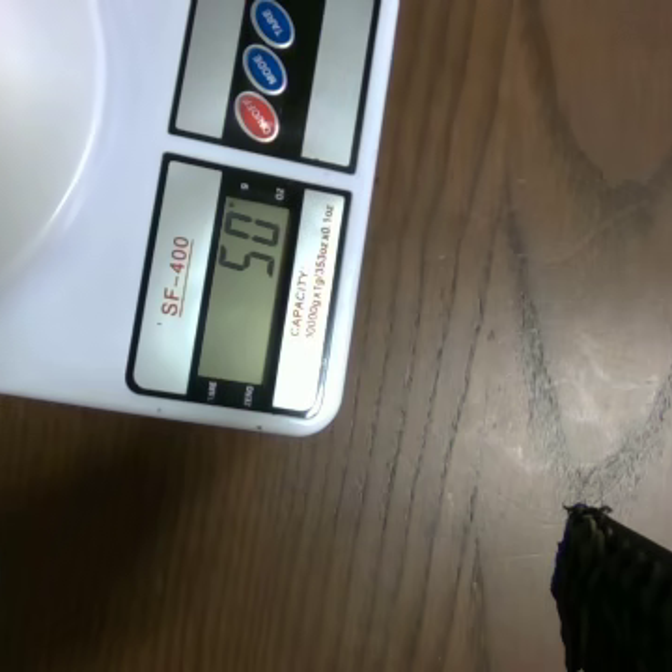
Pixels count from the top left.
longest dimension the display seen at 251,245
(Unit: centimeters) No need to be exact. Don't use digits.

Five centimetres.

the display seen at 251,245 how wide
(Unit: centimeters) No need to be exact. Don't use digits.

Two centimetres.

